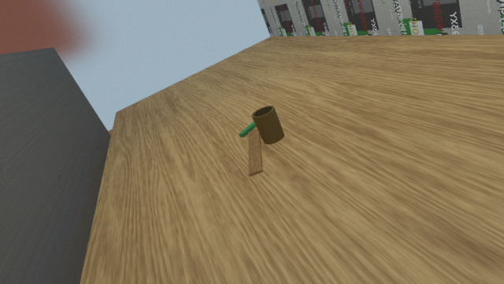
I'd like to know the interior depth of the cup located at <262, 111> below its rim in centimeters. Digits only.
6.5
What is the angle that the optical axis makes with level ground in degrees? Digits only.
23
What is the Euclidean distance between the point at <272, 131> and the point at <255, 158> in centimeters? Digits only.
8.0
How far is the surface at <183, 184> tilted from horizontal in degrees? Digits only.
0
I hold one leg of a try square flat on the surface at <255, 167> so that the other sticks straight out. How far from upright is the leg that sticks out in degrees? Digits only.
1
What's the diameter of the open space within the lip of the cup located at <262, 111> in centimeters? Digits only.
4.6
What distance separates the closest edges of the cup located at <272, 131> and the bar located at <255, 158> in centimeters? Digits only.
0.8
